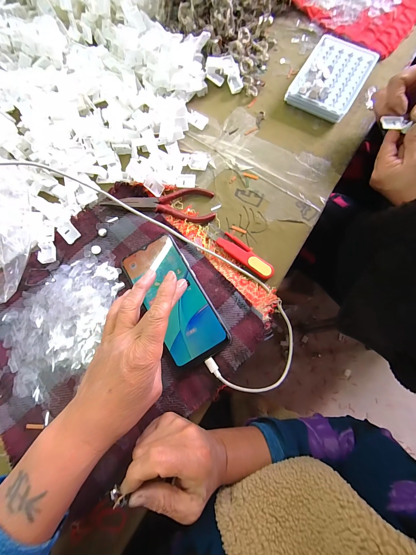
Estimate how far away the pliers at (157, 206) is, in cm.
34.4
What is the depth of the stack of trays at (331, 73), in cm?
39.7
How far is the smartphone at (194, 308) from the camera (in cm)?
30.6
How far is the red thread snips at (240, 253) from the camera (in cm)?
33.4
